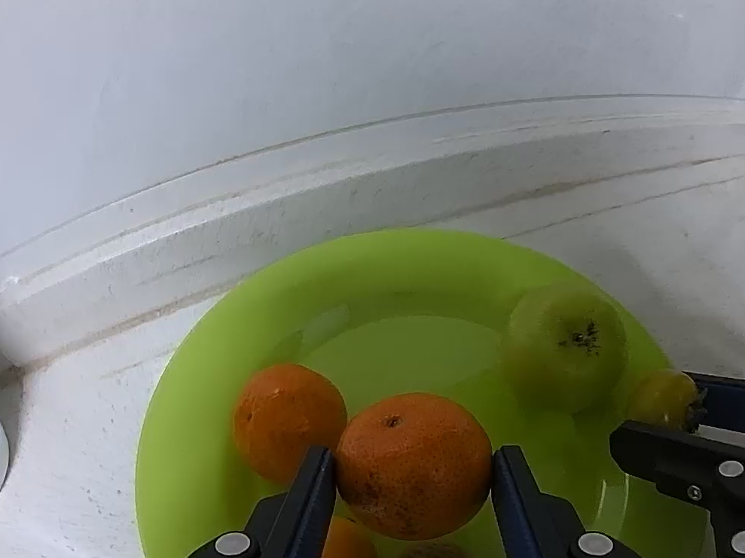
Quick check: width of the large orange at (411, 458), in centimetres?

about 3.9 centimetres

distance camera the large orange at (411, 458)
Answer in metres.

about 0.107 metres

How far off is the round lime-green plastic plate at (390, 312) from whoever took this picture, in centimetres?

about 21.0 centimetres

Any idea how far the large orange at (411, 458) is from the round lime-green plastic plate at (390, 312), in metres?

about 0.111 metres

